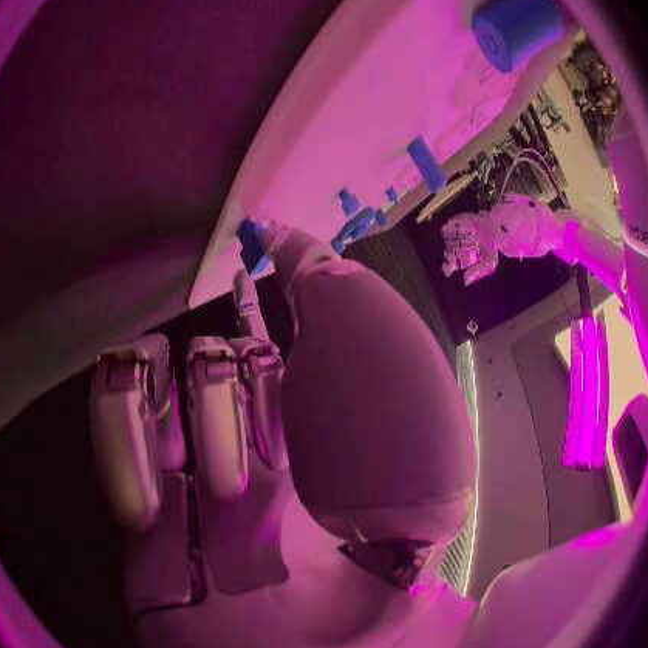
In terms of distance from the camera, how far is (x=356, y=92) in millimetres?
63

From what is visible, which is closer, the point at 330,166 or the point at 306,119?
the point at 306,119

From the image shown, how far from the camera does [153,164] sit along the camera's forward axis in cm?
5.2

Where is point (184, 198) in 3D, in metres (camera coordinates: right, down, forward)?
(-0.065, -0.048, 0.078)

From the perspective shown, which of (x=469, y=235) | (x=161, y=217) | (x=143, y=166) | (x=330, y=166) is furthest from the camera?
(x=469, y=235)

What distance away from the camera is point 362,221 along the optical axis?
28.1cm

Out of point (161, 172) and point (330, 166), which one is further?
point (330, 166)

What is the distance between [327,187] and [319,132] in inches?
2.16

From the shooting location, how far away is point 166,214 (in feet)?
0.249

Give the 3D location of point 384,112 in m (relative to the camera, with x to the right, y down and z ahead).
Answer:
(0.033, -0.086, 0.084)

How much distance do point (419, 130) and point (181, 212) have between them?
171mm

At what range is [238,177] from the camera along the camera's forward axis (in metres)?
0.089

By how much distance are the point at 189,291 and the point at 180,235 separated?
0.071 m

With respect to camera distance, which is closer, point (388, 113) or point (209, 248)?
point (388, 113)

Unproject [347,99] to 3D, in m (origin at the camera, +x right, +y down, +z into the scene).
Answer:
(0.011, -0.071, 0.065)

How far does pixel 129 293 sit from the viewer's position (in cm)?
9.4

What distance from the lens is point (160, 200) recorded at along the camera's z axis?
0.220ft

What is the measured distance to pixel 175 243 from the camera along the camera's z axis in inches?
3.83

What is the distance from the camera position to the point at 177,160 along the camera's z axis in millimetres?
59

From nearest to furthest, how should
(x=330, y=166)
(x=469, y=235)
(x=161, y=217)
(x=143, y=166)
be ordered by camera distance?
(x=143, y=166) < (x=161, y=217) < (x=330, y=166) < (x=469, y=235)

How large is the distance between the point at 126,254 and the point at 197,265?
0.062m

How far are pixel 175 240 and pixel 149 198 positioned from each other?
3.5 centimetres

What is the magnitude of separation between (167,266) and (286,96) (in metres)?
0.106
